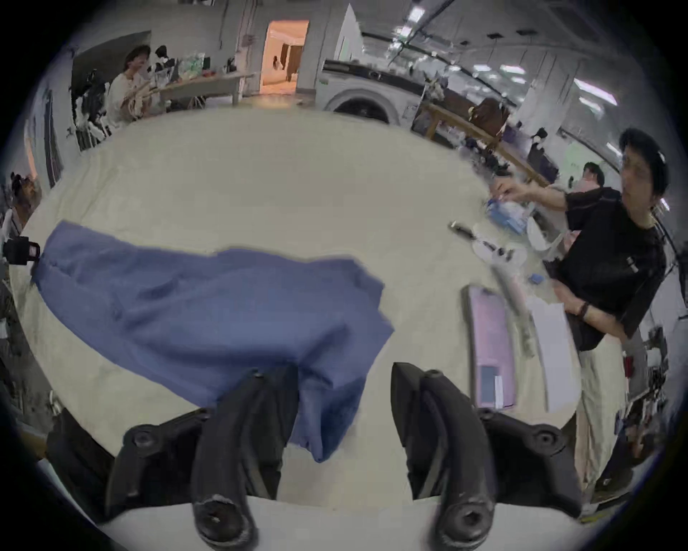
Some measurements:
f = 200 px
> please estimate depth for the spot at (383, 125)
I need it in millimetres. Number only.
743
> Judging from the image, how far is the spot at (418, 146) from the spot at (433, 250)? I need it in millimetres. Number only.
571
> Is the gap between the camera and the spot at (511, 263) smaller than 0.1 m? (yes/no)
no
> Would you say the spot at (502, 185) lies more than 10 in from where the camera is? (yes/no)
yes
